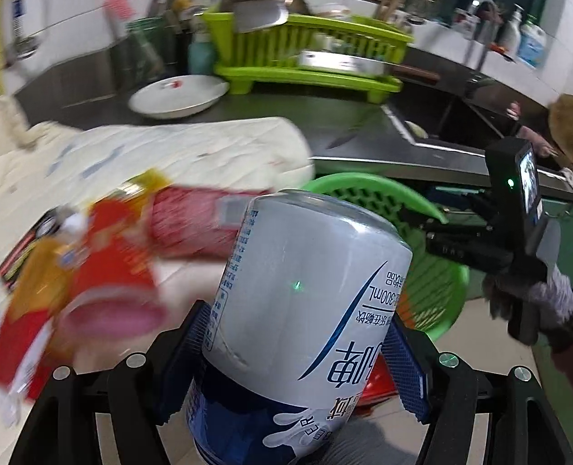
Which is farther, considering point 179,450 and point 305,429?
point 179,450

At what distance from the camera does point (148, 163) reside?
0.334 m

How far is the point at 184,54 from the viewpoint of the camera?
1.848 feet

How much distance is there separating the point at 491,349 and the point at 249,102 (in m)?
1.307

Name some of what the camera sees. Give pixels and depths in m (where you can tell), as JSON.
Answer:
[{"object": "red can", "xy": [200, 225], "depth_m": 0.208}, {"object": "green perforated basket", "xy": [440, 211]}]

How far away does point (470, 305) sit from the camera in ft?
3.423

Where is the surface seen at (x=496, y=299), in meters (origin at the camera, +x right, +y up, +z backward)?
(0.219, -0.071, -0.225)

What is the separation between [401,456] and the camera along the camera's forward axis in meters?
0.263

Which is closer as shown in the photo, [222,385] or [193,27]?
[222,385]

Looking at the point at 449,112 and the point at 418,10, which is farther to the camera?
the point at 449,112

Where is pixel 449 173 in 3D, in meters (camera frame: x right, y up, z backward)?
(0.292, 0.107, -0.436)

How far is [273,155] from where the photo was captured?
363mm

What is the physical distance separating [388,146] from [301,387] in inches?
17.73

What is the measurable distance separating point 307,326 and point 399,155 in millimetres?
426

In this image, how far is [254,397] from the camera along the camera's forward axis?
7.8 cm

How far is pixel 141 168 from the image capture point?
327 mm

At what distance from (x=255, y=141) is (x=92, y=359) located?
0.330 meters

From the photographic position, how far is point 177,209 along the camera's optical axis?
0.208 meters
